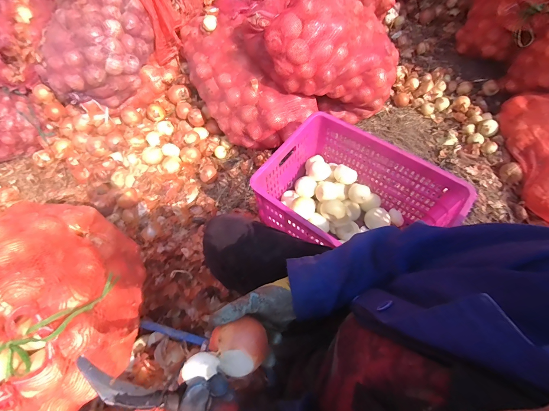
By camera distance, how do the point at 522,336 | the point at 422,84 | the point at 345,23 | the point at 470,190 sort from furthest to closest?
the point at 422,84
the point at 345,23
the point at 470,190
the point at 522,336

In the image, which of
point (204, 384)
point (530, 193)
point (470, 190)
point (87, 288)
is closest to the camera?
point (204, 384)

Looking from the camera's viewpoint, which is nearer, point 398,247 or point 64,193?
point 398,247

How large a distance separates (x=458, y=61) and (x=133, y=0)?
1.525 meters

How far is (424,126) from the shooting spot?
1.259 meters

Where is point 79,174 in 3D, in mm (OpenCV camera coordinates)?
(-757, -120, 1067)

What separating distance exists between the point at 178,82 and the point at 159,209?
1.787 ft

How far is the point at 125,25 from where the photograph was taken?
3.191 ft

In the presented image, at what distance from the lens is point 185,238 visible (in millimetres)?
1007

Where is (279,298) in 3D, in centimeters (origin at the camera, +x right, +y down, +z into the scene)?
(0.8, 13.5, 39.7)

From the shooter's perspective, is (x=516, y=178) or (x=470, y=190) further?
(x=516, y=178)

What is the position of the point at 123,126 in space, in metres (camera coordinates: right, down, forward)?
(-0.627, -0.329, 1.141)

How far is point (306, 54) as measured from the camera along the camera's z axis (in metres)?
0.836

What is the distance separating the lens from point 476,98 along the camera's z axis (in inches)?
51.19

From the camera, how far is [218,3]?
110.1 centimetres

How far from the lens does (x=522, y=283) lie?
0.203 metres

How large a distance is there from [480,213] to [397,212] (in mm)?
368

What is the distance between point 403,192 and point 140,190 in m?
0.965

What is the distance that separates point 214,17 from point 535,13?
3.947 ft

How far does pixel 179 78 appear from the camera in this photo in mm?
1158

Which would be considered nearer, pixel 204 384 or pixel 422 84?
pixel 204 384

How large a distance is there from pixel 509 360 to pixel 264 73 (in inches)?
39.33

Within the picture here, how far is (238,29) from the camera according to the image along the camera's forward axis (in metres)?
1.018
